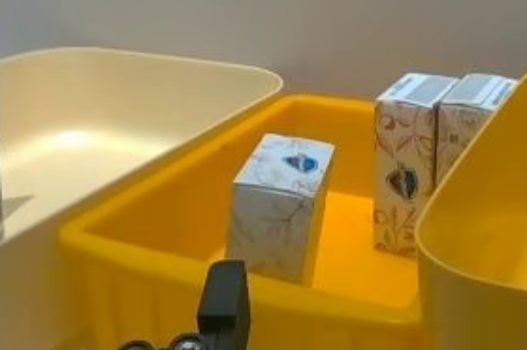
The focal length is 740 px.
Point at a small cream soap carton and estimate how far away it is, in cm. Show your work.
Position in the image: (277, 198)
Endpoints: (232, 198), (321, 214)
Span in pixels = √((321 - 232)² + (214 - 198)²) = 90 px
True span ≈ 3.8 cm
Depth = focal length · true span / span in pixels = 740 · 3.8 / 90 = 31.2 cm
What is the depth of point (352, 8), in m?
0.527
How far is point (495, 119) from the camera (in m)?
0.357
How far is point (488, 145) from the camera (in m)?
0.343
